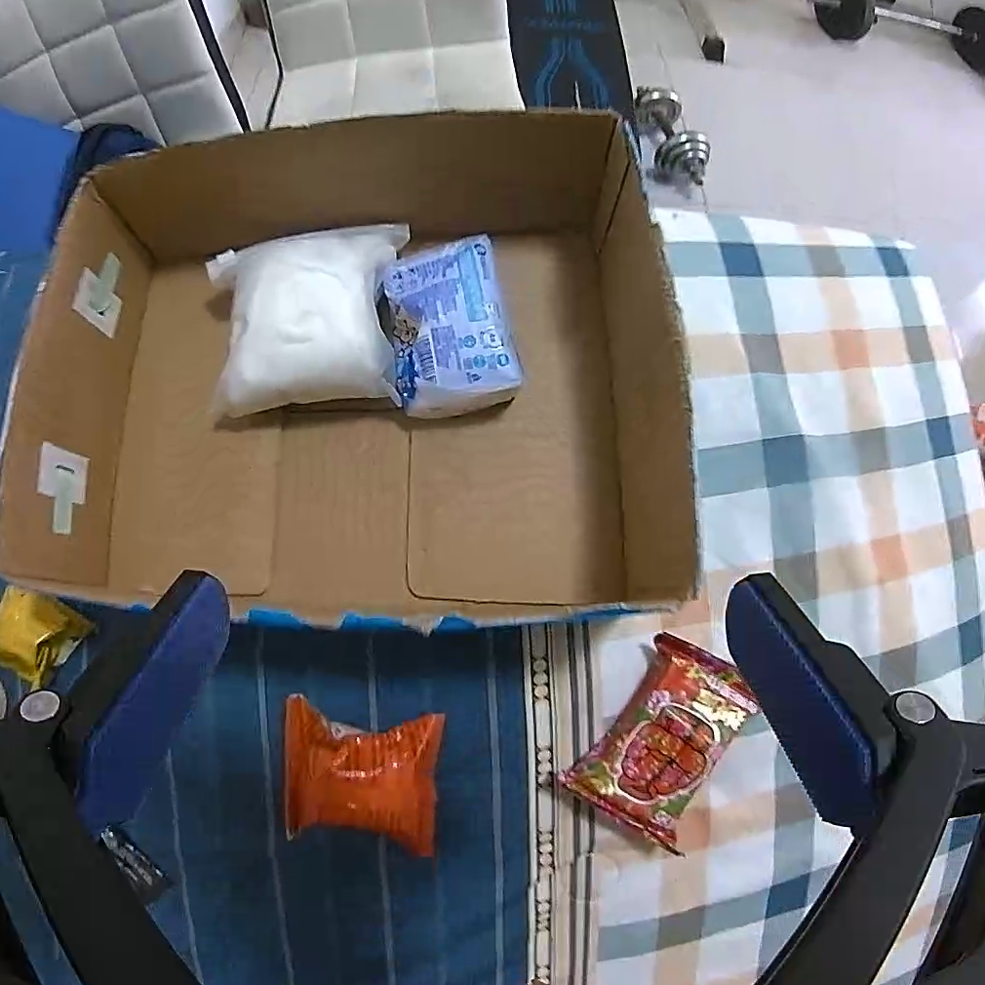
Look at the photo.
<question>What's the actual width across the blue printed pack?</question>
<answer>The blue printed pack: about 6.6 cm.</answer>
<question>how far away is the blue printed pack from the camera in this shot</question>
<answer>About 31.9 cm from the camera.</answer>
